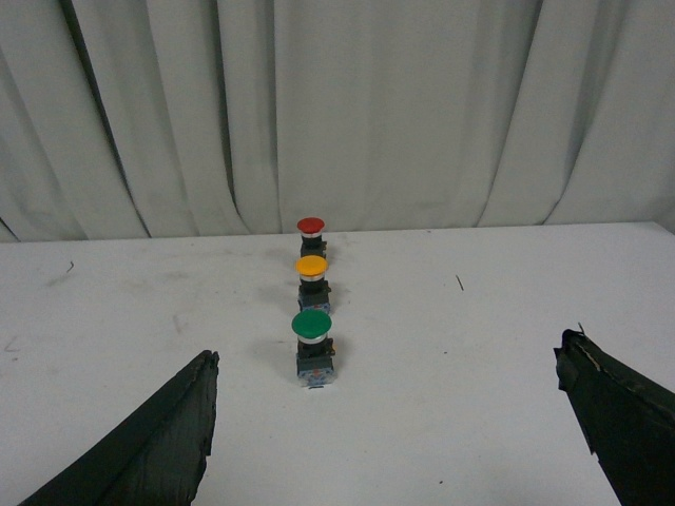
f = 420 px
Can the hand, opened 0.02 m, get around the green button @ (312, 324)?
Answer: No.
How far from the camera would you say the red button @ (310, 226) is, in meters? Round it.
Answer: About 0.58 m.
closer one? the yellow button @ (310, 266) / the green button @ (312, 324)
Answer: The green button.
